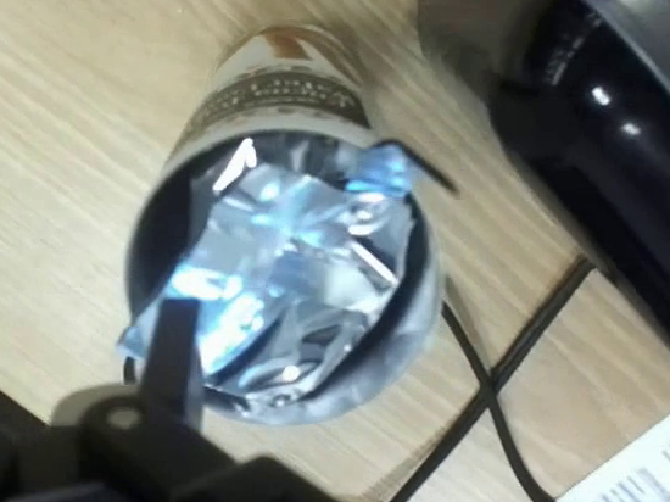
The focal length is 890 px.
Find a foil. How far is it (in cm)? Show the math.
Position in the image: (303, 215)
Edge pixels: (224, 394), (339, 141)
Apparent span = sqrt((339 - 224)**2 + (394 - 141)**2) = 278 px
Actual span ~ 6.2 cm
Distance from the camera = focal length * actual span / apparent span = 890 * 6.2 / 278 = 19.8 cm
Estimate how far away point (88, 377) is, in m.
0.421
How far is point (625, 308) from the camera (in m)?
0.403
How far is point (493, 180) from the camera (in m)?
0.386
